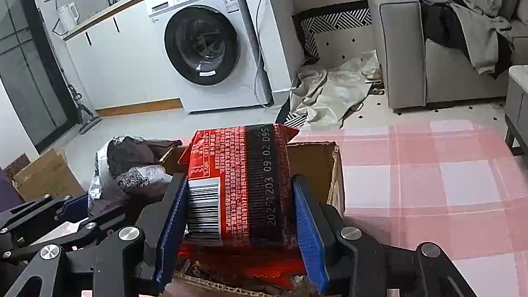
Query: Which is nearer to the camera, would you say: the red chip bag at (x=239, y=177) or the box at (x=47, y=175)?
Result: the red chip bag
Query: Would a 30 millimetres slot accommodate the red chip bag at (x=239, y=177) widthwise? Return a boolean.
Result: false
